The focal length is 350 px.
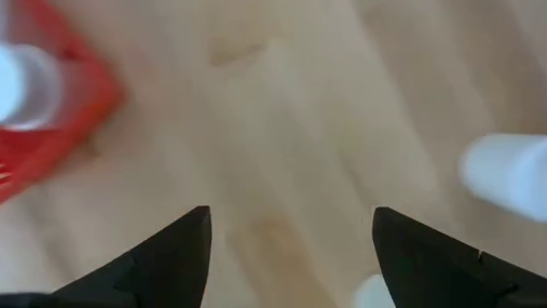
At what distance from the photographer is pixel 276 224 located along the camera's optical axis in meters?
0.23

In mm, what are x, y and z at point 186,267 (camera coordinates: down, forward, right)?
(26, 80, -20)

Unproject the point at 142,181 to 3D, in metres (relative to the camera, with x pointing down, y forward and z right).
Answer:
(0.018, 0.224, -0.085)

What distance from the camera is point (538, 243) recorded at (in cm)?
23.0

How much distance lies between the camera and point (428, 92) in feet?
0.73

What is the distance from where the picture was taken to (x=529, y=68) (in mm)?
221

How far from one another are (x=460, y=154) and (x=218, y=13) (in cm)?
17.6

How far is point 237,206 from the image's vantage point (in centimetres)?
22.8

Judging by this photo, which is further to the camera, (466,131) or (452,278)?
(466,131)

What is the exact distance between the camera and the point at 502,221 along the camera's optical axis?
0.23m

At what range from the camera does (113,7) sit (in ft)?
0.71

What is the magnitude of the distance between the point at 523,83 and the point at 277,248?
0.611 feet

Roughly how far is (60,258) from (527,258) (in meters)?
0.31

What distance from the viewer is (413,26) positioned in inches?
8.62

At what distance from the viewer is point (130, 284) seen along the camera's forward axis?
60mm

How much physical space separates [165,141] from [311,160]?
95mm

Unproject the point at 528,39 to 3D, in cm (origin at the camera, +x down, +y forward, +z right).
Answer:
(-7.0, 21.9, 15.6)

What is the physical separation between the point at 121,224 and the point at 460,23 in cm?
25.0

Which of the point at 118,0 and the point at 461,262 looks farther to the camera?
the point at 118,0

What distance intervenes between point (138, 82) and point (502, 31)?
22.8 cm

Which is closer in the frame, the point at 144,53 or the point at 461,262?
the point at 461,262
